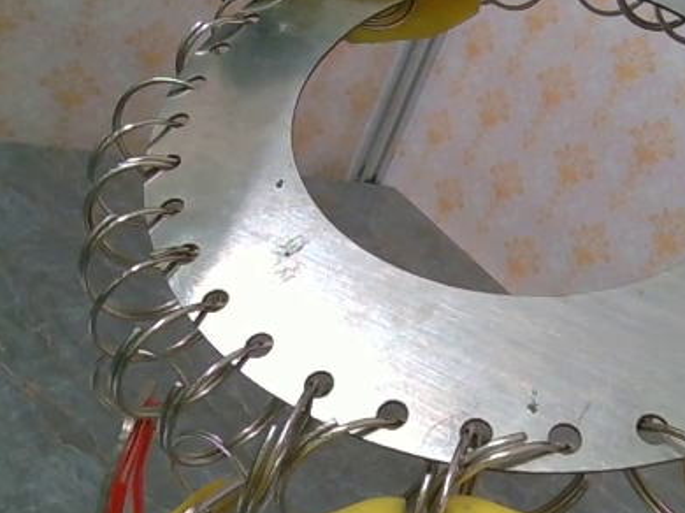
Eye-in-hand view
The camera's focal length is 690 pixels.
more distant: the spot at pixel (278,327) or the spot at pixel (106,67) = spot at pixel (106,67)
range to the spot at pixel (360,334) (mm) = 102
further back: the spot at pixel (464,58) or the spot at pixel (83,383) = spot at pixel (464,58)
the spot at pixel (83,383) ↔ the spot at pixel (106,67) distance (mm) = 427
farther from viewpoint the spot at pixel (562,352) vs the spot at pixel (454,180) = spot at pixel (454,180)
